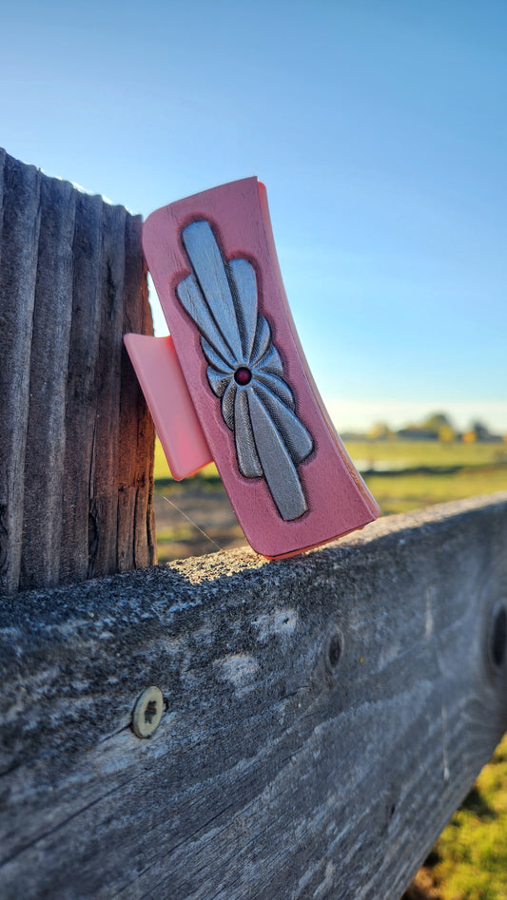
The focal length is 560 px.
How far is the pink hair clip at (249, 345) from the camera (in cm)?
14.5
